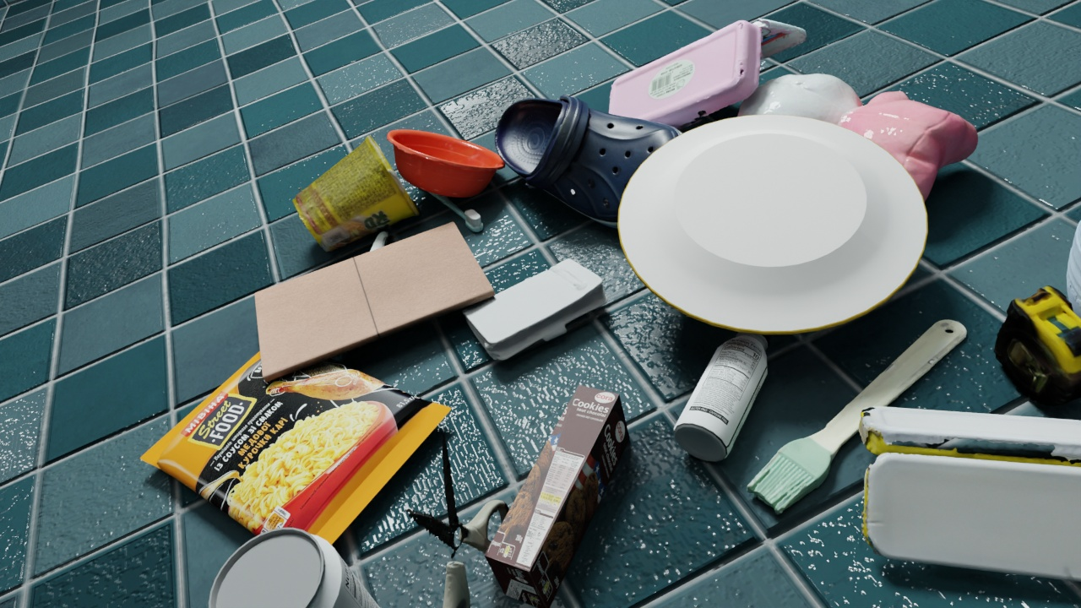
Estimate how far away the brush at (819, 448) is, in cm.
54.0
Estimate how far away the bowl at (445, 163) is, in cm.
84.2
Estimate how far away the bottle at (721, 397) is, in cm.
56.2
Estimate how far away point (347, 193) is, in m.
0.777
